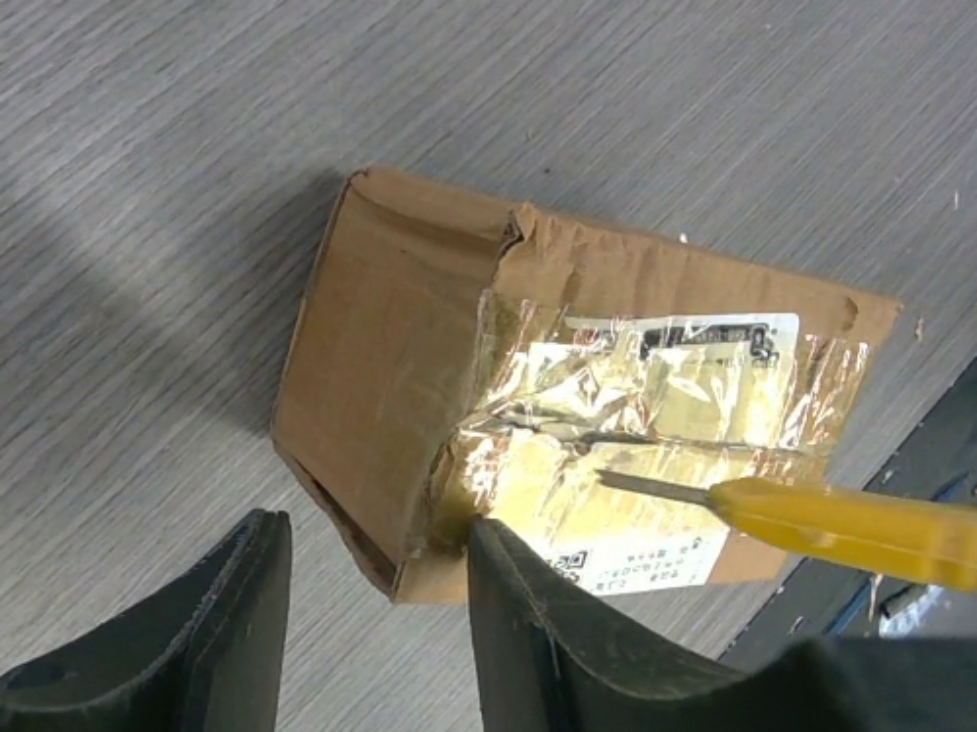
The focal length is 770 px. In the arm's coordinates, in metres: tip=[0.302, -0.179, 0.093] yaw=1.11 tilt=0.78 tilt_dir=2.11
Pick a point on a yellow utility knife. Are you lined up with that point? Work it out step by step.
Yellow utility knife: pixel (925, 543)
Spot straight below the gripper: (376, 528)
Gap right in the image ≈ 0.026 m
Gap up in the image ≈ 0.022 m
Image right, in the arm's axes = (cos(yaw), sin(yaw)) = (cos(1.11), sin(1.11)) = (0.445, 0.896)
Image up, in the arm's axes = (-sin(yaw), cos(yaw)) = (-0.896, 0.445)
Move = gap right · image right + gap up · image up = 0.026 · (0.445, 0.896) + 0.022 · (-0.896, 0.445) = (-0.008, 0.033) m
Goal = tip + move = (0.302, -0.179) + (-0.008, 0.033) = (0.294, -0.146) m
Distance to move = √((-0.008)² + 0.033²) = 0.034 m
Lined up (within 0.02 m)? 0.034 ≥ 0.02, so no
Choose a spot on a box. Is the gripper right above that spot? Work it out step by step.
Box: pixel (380, 392)
Spot straight below the gripper: (376, 528)
Gap right in the image ≈ 0.008 m
Gap up in the image ≈ 0.024 m
Image right, in the arm's axes = (cos(yaw), sin(yaw)) = (cos(1.11), sin(1.11)) = (0.445, 0.896)
Image up, in the arm's axes = (-sin(yaw), cos(yaw)) = (-0.896, 0.445)
Move = gap right · image right + gap up · image up = 0.008 · (0.445, 0.896) + 0.024 · (-0.896, 0.445) = (-0.018, 0.018) m
Goal = tip + move = (0.302, -0.179) + (-0.018, 0.018) = (0.284, -0.161) m
Distance to move = √((-0.018)² + 0.018²) = 0.025 m
Lined up (within 0.02 m)? 0.025 ≥ 0.02, so no
